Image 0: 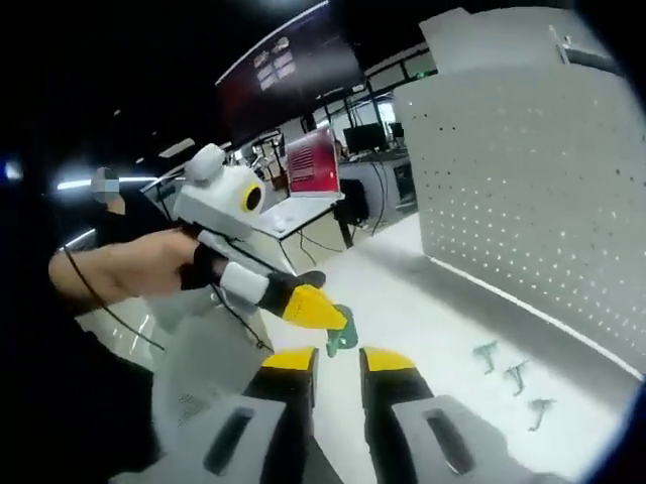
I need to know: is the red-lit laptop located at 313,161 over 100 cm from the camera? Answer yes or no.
No
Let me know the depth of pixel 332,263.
57.0 cm
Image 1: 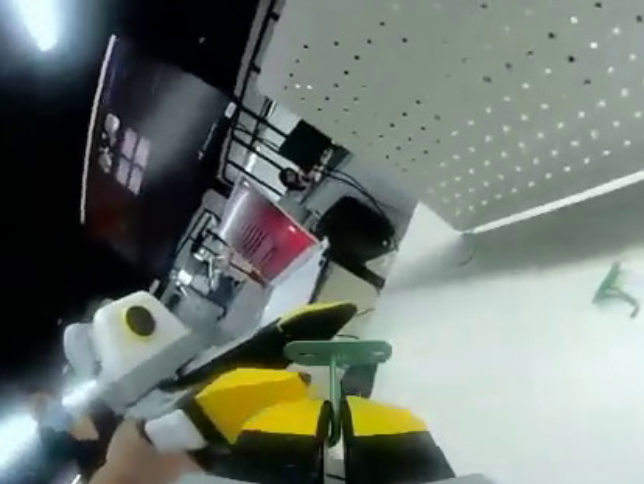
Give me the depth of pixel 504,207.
37.2 cm
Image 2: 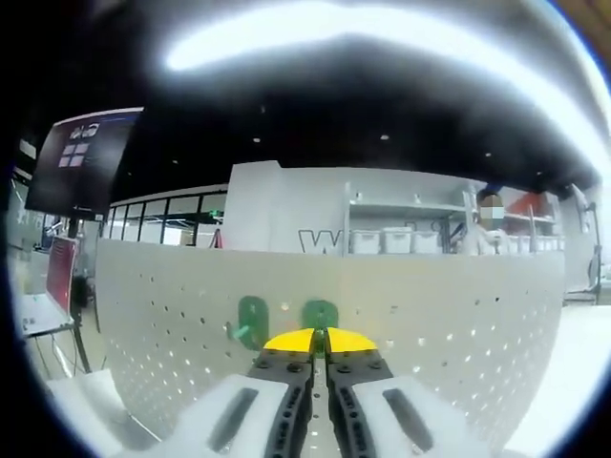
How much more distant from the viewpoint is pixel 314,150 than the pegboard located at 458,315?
249.7 cm
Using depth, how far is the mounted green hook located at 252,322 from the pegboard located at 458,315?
16.2 cm
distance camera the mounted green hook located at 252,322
13.8 cm
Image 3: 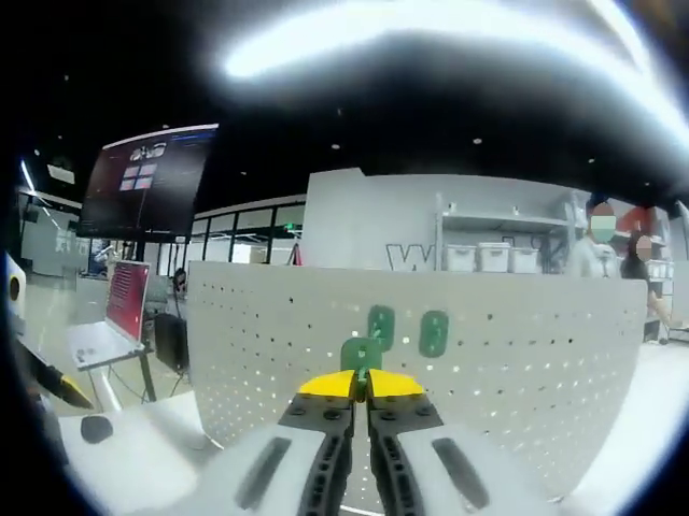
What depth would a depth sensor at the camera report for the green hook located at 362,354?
15.3 cm
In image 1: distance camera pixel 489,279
37.6 cm
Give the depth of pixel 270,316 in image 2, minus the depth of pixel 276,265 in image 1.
-76.7 cm
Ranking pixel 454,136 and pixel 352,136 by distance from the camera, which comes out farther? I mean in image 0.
Pixel 352,136
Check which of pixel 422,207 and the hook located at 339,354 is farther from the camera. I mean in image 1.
Pixel 422,207
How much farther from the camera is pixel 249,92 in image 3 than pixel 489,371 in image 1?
132.5 cm
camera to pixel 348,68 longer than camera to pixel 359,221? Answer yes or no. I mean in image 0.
No
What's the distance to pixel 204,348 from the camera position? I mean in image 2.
13.9 cm
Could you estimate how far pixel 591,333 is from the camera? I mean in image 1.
20.4 cm
